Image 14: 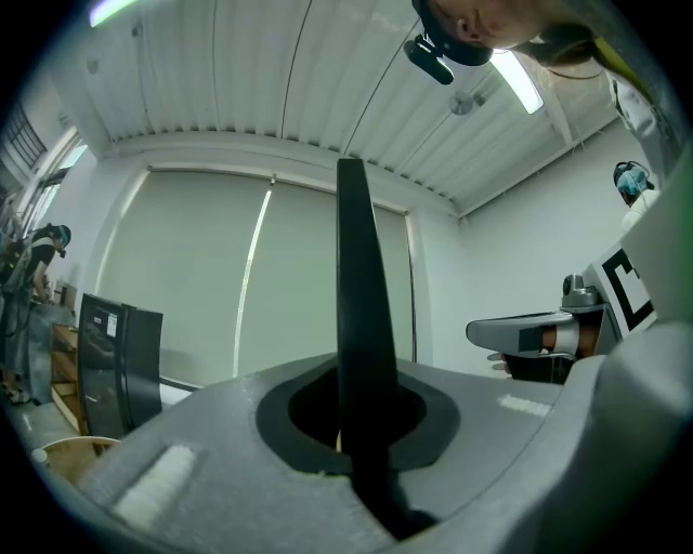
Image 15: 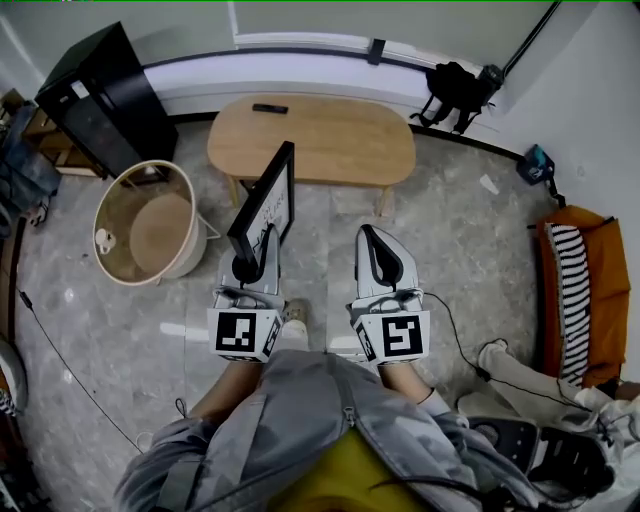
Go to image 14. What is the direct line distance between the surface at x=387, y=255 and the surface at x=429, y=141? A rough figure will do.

Roughly 1.4 metres.

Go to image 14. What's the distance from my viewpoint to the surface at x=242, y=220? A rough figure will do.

Roughly 1.3 metres.

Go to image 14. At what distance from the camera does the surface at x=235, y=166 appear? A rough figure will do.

Roughly 1.3 metres.

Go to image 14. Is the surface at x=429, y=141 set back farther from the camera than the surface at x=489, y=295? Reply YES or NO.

NO.

